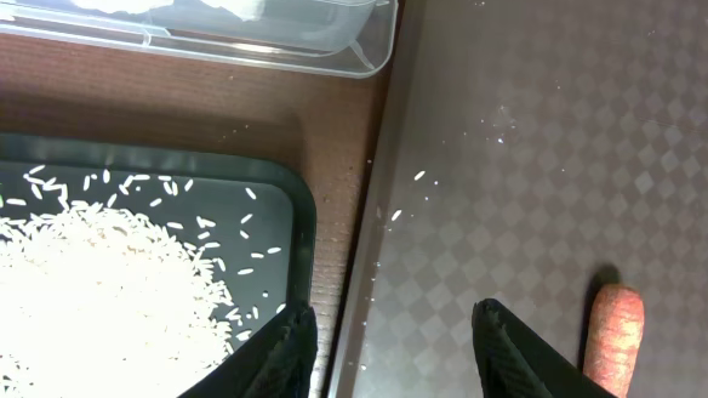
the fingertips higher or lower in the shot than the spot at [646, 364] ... higher
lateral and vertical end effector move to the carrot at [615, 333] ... 12.5 centimeters to the right, 10.0 centimeters down
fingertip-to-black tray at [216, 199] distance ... 13.1 centimeters
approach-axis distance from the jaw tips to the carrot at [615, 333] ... 8.7 centimeters
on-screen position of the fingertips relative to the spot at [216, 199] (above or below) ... below
